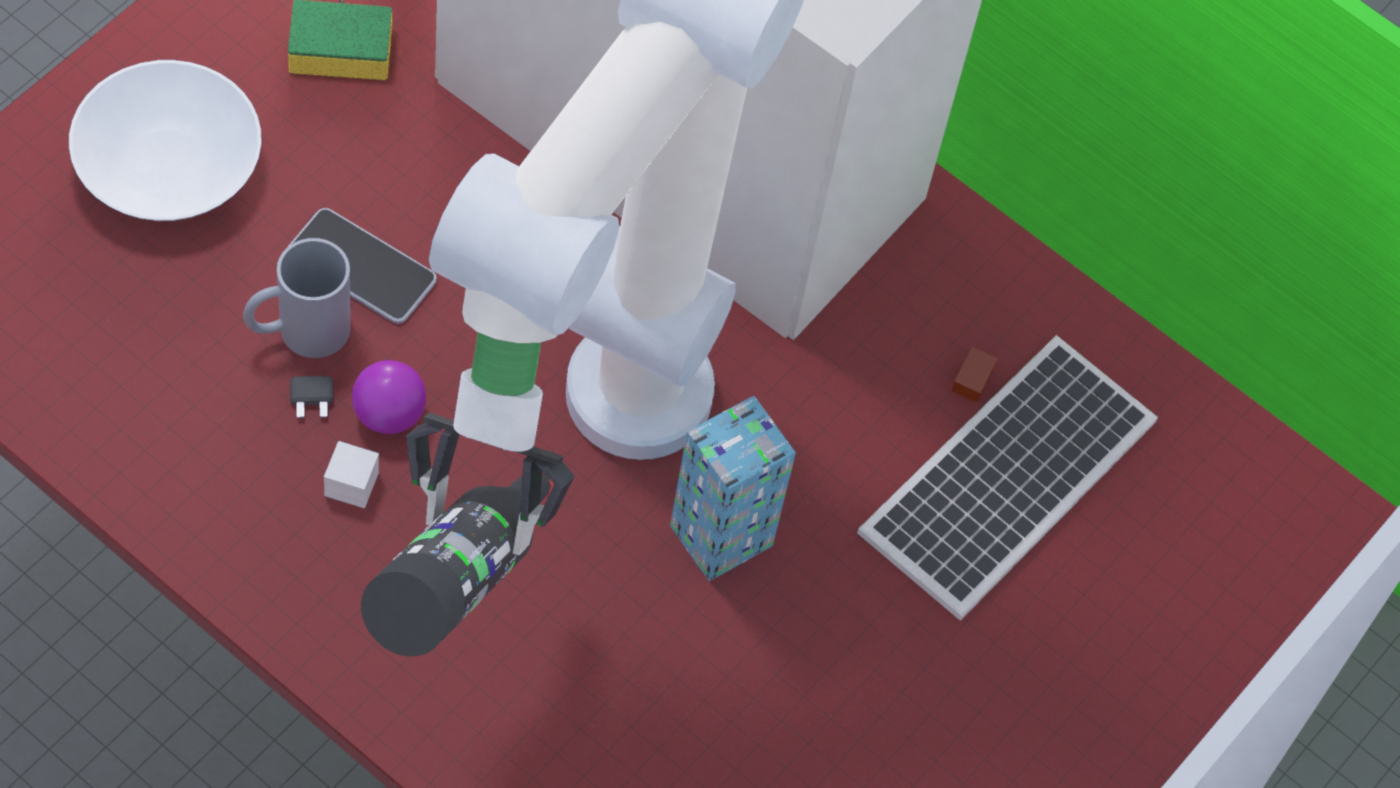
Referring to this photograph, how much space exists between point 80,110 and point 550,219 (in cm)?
76.7

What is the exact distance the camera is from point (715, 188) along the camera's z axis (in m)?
2.733

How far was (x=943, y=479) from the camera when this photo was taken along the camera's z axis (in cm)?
305.7

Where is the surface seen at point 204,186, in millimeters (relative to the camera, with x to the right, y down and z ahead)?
(-492, -206, 3155)

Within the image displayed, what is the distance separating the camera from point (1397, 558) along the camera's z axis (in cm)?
292.9

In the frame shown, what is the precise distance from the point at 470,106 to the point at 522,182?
2.227ft

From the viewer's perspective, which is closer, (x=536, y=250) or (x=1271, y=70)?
(x=536, y=250)

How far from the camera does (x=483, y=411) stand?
104.56 inches

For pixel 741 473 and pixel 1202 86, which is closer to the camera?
pixel 741 473

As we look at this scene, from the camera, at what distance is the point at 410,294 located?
3.113 metres

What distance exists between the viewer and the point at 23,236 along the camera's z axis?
3.115 metres

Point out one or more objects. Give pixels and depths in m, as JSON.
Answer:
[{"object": "sponge", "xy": [340, 39], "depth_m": 3.211}, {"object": "block", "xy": [974, 374], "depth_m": 3.113}]

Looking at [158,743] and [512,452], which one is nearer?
[512,452]

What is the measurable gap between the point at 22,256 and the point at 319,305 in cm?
32.8

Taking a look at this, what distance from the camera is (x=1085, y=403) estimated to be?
10.207ft

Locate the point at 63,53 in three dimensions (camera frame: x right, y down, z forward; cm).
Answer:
(-82.1, -43.9, 409.4)

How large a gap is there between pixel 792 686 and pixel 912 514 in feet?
0.697

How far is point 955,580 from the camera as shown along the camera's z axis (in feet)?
9.874
